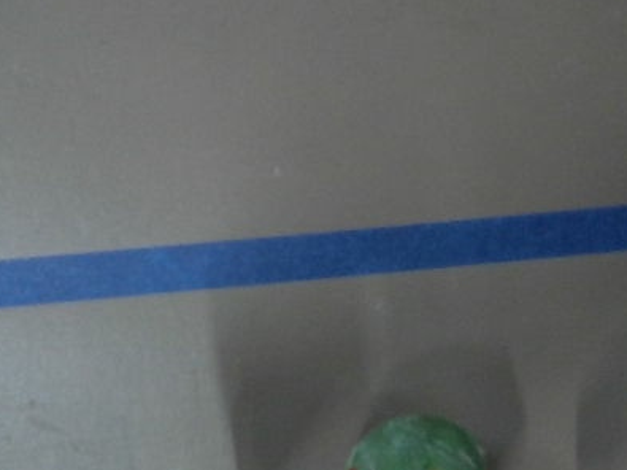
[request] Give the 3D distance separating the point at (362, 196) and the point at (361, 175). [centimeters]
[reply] Approximately 0.4 centimeters.
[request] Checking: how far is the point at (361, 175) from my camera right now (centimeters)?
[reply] It's roughly 15.2 centimeters from the lens.
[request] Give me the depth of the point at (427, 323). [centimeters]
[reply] The point at (427, 323) sits about 15.8 centimeters away.
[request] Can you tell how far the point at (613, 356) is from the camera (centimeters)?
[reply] Maybe 16.0 centimeters.
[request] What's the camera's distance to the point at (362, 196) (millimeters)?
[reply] About 152 millimeters.
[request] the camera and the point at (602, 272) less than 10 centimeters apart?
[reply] Nope.
